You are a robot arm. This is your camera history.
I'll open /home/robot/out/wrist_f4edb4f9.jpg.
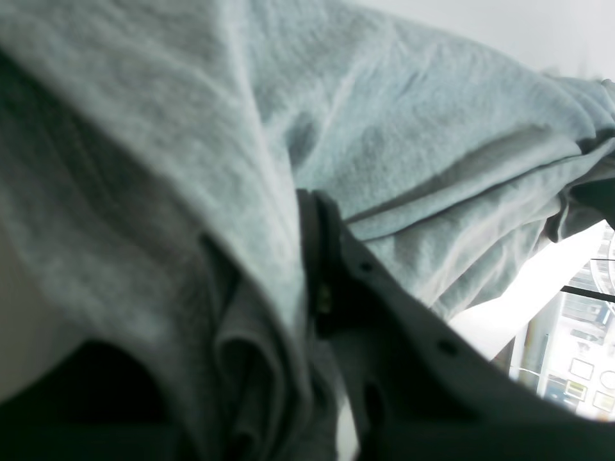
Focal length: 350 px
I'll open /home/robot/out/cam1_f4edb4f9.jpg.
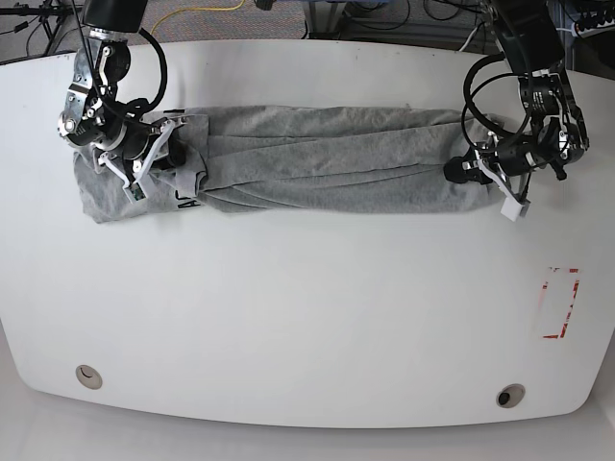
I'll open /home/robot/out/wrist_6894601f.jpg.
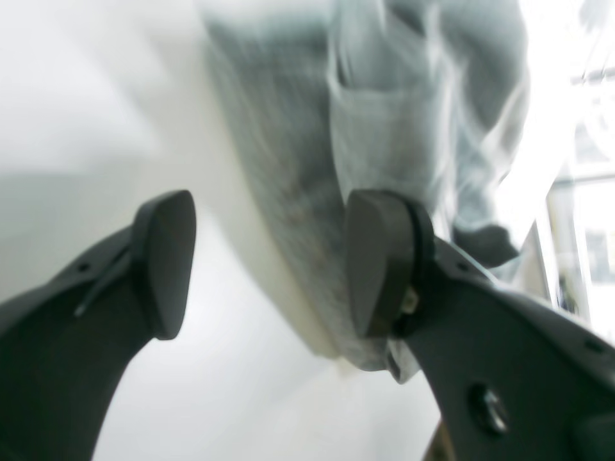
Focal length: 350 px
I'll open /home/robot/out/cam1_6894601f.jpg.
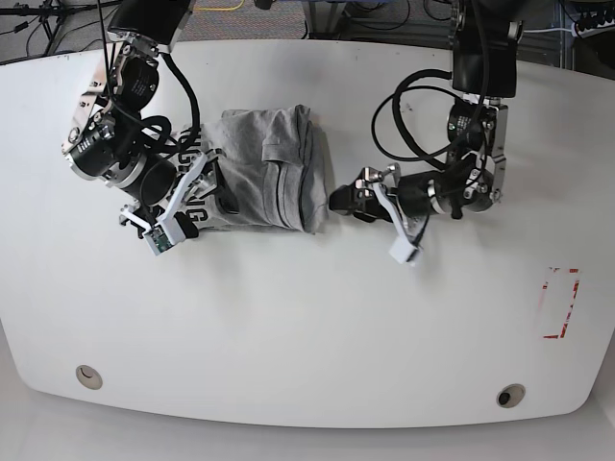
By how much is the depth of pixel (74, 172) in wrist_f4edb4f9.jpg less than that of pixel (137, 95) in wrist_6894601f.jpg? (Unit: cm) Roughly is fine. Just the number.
5
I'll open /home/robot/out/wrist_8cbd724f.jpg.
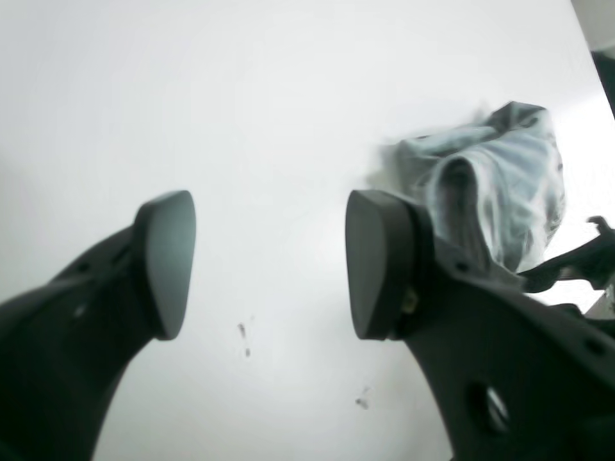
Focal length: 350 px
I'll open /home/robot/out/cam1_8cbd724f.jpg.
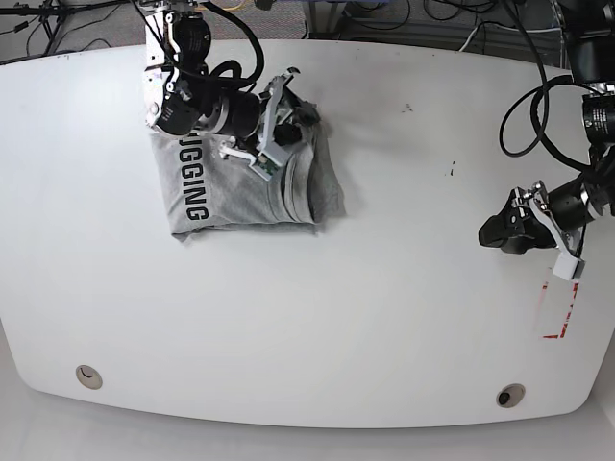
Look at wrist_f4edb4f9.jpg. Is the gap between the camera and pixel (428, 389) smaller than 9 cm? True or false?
True.
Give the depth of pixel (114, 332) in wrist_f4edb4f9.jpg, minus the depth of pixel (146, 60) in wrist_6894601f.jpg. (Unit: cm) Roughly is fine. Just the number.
-6
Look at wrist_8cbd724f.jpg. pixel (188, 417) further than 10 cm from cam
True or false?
True.
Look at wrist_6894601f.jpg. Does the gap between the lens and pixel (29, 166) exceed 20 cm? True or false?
False.
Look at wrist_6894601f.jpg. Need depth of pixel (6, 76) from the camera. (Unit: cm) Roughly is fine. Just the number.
9
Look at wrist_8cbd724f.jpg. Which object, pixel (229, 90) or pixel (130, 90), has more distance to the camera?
pixel (229, 90)
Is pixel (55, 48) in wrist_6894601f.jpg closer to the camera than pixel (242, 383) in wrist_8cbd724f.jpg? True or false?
True.
